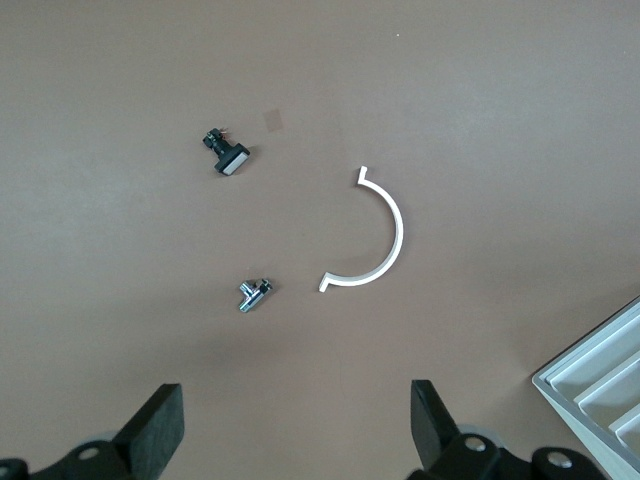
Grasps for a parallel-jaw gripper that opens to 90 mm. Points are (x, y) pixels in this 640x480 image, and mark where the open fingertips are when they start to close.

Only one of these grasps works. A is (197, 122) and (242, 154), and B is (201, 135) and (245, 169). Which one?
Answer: B

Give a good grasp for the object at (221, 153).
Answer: [[201, 133], [249, 167]]

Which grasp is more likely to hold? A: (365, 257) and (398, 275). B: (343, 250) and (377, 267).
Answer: A

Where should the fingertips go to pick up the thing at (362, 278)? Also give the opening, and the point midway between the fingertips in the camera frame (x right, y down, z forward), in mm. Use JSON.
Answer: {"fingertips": [[383, 246], [403, 253]], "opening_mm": 32, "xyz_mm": [107, 9, 584]}

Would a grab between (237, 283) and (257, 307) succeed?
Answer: Yes

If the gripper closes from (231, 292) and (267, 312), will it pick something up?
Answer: Yes

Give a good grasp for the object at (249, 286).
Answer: [[238, 278], [264, 304]]

